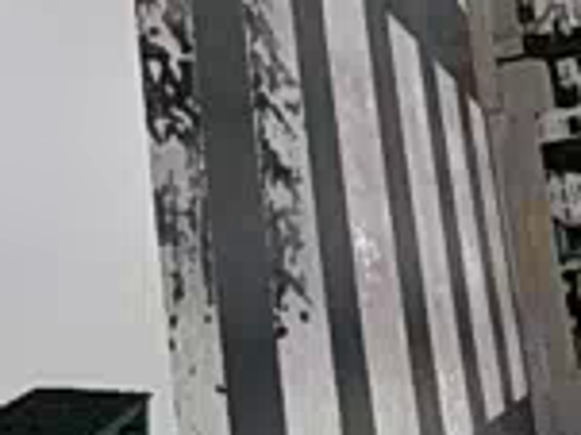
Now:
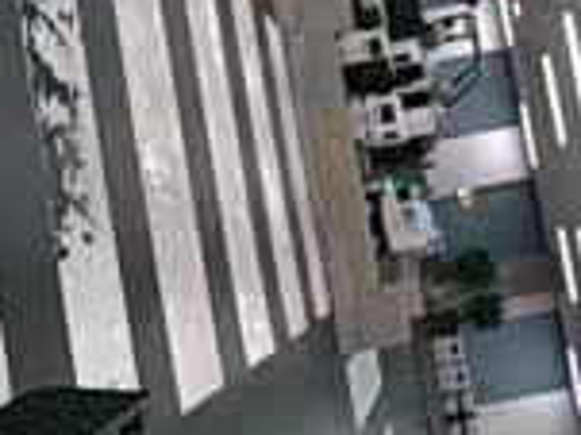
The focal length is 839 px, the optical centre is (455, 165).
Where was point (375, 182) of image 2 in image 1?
[572, 261]
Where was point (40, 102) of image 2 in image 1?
[267, 186]
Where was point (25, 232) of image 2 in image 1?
[249, 310]
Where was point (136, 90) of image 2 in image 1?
[351, 173]
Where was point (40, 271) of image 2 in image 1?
[261, 348]
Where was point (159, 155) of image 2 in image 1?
[370, 236]
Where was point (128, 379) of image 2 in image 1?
out of view
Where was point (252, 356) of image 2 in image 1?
out of view
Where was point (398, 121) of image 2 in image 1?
out of view
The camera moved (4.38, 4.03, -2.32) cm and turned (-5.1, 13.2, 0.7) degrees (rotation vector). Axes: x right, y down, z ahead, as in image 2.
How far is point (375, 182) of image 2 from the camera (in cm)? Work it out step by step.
Match in image 1: (572, 261)
Lens distortion: small
Corrected for the turn = (572, 261) rotated by (5.1, -13.2, -0.7) degrees = (378, 185)
Shift in x = 378 - 375 = 3 px, too small to triangulate
Estimated depth ≈ 924.9 cm
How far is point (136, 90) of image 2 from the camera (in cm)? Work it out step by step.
Match in image 1: (351, 173)
Lens distortion: small
Corrected for the turn = (351, 173) rotated by (5.1, -13.2, -0.7) degrees = (144, 99)
Shift in y = 99 - 90 = 9 px, too small to triangulate
Estimated depth ≈ 320.7 cm
